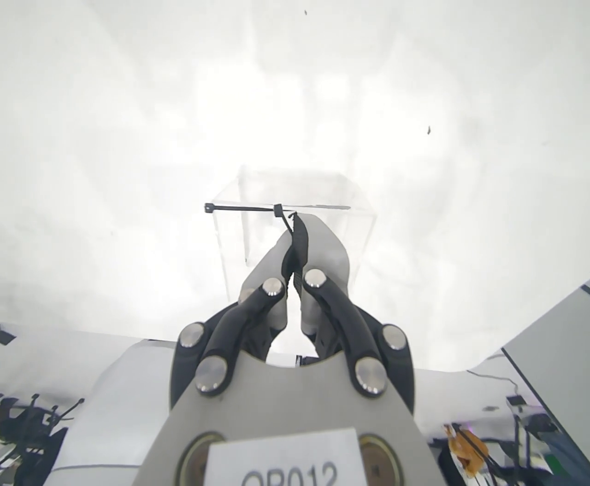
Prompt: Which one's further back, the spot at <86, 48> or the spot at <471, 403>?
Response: the spot at <471, 403>

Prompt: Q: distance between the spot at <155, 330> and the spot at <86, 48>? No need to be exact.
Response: Straight line: 0.28 m.

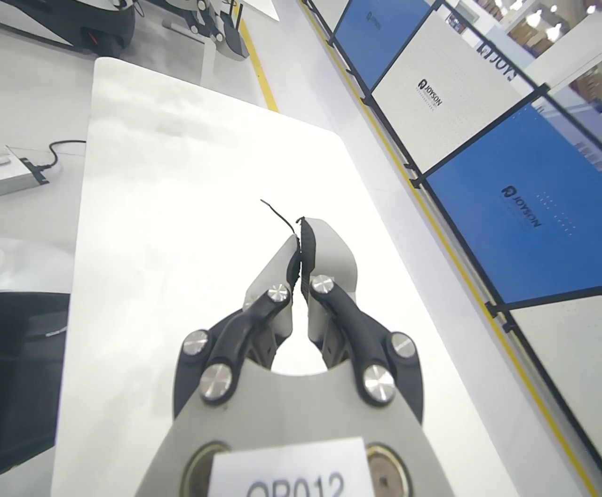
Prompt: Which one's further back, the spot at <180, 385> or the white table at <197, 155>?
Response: the white table at <197, 155>

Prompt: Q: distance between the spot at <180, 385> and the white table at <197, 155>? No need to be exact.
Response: Straight line: 0.39 m.

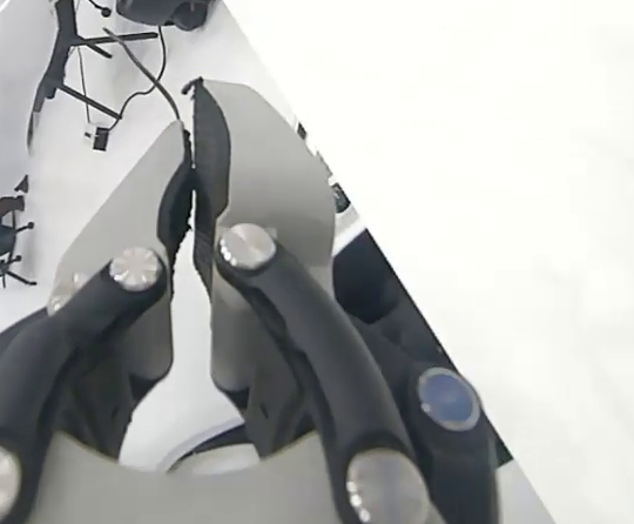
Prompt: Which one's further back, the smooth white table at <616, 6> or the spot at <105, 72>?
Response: the spot at <105, 72>

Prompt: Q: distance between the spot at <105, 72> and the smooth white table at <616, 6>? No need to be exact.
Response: Straight line: 3.14 m.

